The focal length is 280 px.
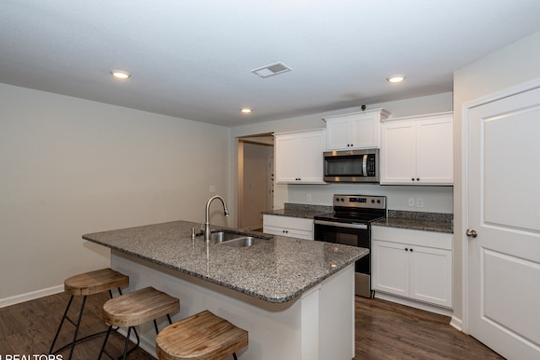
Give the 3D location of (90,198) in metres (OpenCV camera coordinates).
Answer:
(-2.34, 0.24, 3.71)

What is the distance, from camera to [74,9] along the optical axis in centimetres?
167

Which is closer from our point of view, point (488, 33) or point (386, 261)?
point (488, 33)

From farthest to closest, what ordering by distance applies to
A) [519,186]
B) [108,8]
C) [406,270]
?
[406,270] → [519,186] → [108,8]

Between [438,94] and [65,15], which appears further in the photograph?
[438,94]

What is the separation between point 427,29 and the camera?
6.02 ft

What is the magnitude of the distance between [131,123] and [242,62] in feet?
8.19

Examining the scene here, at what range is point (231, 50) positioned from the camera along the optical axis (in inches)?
85.6

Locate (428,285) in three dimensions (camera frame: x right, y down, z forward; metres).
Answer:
(1.63, 1.09, 2.86)

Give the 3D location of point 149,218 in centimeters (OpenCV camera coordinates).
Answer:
(-183, 59, 432)

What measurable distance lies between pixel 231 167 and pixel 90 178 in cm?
244

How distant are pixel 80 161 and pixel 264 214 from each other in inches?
99.7

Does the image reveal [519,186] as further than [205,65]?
No

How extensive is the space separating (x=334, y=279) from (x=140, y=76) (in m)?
2.54

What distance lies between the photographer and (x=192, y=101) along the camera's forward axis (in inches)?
144

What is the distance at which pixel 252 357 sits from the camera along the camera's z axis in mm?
1632

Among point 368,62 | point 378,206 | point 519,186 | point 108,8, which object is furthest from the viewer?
point 378,206

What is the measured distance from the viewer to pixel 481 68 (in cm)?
229

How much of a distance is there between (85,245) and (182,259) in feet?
8.80

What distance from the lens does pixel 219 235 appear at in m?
2.62

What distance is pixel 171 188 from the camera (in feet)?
15.1

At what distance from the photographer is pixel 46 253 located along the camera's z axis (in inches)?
134

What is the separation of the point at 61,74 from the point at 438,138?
12.7ft
